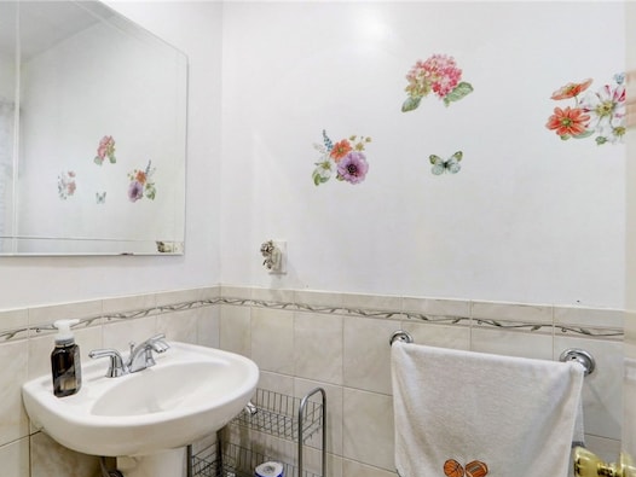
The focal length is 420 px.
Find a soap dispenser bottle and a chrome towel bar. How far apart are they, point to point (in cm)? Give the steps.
Soap dispenser bottle: at (65, 360), depth ≈ 91.6 cm
Chrome towel bar: at (565, 356), depth ≈ 98.2 cm
Offset across the image ≈ 113.5 cm
Depth offset = 98.2 - 91.6 = 6.6 cm
Distance = √(offset across the image² + depth offset²) = √(113.5² + 6.6²) = 113.7 cm
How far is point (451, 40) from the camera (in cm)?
111.5
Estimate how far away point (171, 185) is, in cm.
130.4
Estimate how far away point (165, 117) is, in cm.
128.5
